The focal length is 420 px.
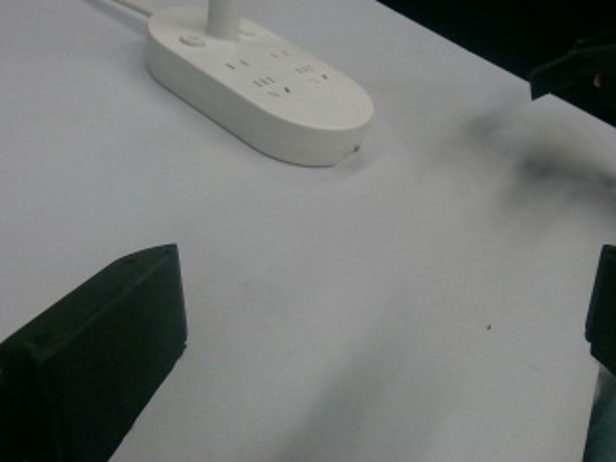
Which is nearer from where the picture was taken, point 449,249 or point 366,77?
point 449,249

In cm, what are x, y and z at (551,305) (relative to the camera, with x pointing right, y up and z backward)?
(14.8, -4.5, -24.1)

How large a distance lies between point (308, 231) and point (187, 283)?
0.072 metres

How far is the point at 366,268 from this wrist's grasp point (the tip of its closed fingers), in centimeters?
11.5

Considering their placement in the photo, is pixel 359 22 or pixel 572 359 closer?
pixel 572 359

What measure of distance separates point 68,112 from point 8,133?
3.4cm

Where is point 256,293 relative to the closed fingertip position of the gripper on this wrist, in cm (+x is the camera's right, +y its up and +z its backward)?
(-4.4, -2.2, -8.7)

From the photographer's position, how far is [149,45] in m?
0.294

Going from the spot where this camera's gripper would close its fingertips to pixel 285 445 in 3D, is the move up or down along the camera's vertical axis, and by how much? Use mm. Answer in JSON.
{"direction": "down", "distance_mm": 72}

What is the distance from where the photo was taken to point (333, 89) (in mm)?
298

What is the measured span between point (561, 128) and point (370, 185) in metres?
0.303

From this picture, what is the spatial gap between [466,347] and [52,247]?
19.8 centimetres

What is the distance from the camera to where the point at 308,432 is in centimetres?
16.0

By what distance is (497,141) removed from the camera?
0.379m

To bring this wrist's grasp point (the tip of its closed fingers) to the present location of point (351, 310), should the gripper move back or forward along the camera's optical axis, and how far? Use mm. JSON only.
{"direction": "forward", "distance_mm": 92}

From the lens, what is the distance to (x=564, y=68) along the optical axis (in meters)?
0.315

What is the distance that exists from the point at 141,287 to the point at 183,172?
7.04 inches

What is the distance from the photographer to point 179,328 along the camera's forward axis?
8.8 cm

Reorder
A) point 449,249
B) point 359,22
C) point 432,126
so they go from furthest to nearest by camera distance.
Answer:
point 359,22 → point 432,126 → point 449,249

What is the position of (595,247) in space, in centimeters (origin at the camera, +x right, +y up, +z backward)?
(21.8, -1.2, -29.6)

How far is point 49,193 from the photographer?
0.212 meters

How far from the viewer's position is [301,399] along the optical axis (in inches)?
6.63

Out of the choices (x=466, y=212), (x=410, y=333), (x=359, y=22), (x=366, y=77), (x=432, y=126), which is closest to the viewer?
(x=410, y=333)

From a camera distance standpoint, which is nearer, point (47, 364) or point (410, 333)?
point (47, 364)

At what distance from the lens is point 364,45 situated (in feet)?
1.502

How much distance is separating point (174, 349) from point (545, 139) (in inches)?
17.33

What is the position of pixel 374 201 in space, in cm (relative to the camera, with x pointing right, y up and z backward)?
(4.4, 1.9, -26.9)
